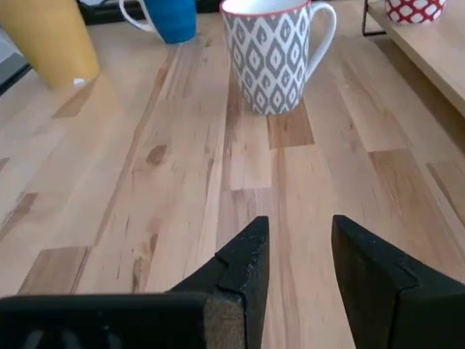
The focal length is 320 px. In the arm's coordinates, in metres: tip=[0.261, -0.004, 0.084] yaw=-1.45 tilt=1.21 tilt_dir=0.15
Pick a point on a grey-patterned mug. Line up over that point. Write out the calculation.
Grey-patterned mug: pixel (265, 24)
Going straight down, the gripper lands at: (305, 341)
Gap right in the picture ≈ -0.016 m
Gap up in the picture ≈ 0.217 m
Picture right, in the arm's axes = (cos(yaw), sin(yaw)) = (cos(-1.45), sin(-1.45)) = (0.121, -0.993)
Picture up, in the arm's axes = (-sin(yaw), cos(yaw)) = (0.993, 0.121)
Move = gap right × picture right + gap up × picture up = -0.016 × (0.121, -0.993) + 0.217 × (0.993, 0.121) = (0.214, 0.042) m
Target = tip + move = (0.261, -0.004) + (0.214, 0.042) = (0.475, 0.038) m
Distance to move = √(0.214² + 0.042²) = 0.218 m
Lined up already (within 0.02 m)? 0.218 ≥ 0.02, so no
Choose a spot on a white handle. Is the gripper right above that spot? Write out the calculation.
White handle: pixel (313, 63)
Going straight down, the gripper lands at: (305, 341)
Gap right in the picture ≈ 0.030 m
Gap up in the picture ≈ 0.271 m
Picture right, in the arm's axes = (cos(yaw), sin(yaw)) = (cos(-1.45), sin(-1.45)) = (0.121, -0.993)
Picture up, in the arm's axes = (-sin(yaw), cos(yaw)) = (0.993, 0.121)
Move = gap right × picture right + gap up × picture up = 0.030 × (0.121, -0.993) + 0.271 × (0.993, 0.121) = (0.273, 0.003) m
Target = tip + move = (0.261, -0.004) + (0.273, 0.003) = (0.534, -0.001) m
Distance to move = √(0.273² + 0.003²) = 0.273 m
Lined up (within 0.02 m)? 0.273 ≥ 0.02, so no
